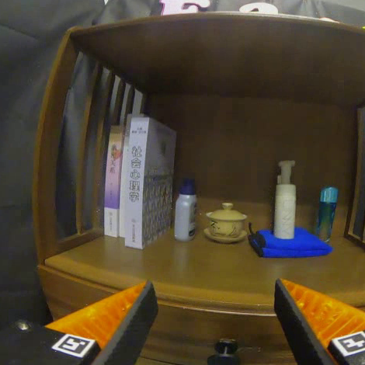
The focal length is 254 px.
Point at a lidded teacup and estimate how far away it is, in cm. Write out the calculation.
Location: (227, 224)
Edge pixels: (209, 222), (247, 222)
Size in the image = 247 − 209 = 38 px
Physical size ≈ 7.2 cm
Depth = focal length × physical size ÷ size in the image = 254 × 7.2 ÷ 38 = 48.1 cm
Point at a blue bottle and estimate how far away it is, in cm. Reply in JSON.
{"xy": [326, 213], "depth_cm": 47.0}
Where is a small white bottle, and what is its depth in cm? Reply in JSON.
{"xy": [185, 210], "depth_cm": 45.8}
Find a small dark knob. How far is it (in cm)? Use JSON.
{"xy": [224, 355], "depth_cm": 23.0}
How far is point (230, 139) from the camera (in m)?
0.583
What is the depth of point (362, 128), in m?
0.515
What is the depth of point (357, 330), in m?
0.073
